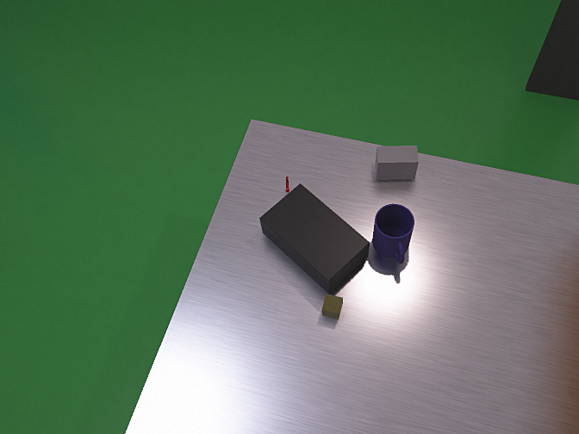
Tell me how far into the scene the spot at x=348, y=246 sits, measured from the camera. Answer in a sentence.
The spot at x=348, y=246 lies at roughly 1.35 meters from the camera.

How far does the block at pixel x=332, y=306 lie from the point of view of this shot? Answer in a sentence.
The depth of the block at pixel x=332, y=306 is 1.32 meters.

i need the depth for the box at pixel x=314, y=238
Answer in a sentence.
The estimated depth of the box at pixel x=314, y=238 from the camera is 1.36 meters.

